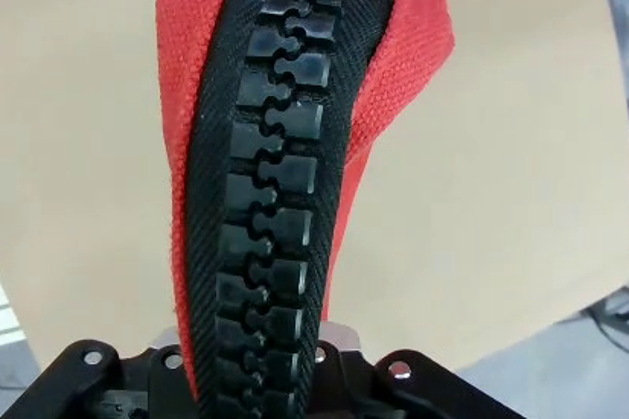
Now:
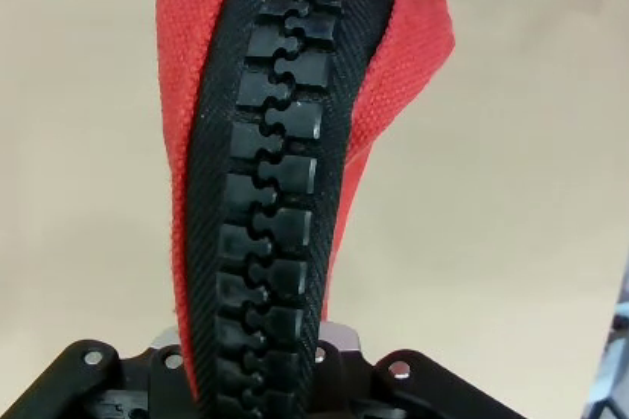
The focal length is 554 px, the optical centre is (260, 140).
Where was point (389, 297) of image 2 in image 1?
[400, 129]
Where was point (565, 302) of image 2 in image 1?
[572, 88]
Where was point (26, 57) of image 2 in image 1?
[0, 27]
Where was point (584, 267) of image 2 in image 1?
[575, 49]
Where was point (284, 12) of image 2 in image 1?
on the gripper
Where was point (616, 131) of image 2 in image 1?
out of view
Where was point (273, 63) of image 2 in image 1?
on the gripper
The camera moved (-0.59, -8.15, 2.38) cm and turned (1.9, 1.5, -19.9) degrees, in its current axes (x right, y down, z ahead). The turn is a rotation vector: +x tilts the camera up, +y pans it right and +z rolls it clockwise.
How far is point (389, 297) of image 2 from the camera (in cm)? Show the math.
Same point in image 1: (400, 129)
Lens distortion: too large to triangulate
Depth by eye ≈ 41.6 cm
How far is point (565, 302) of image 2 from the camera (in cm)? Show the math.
Same point in image 1: (572, 88)
Lens distortion: too large to triangulate
Depth by eye ≈ 43.2 cm
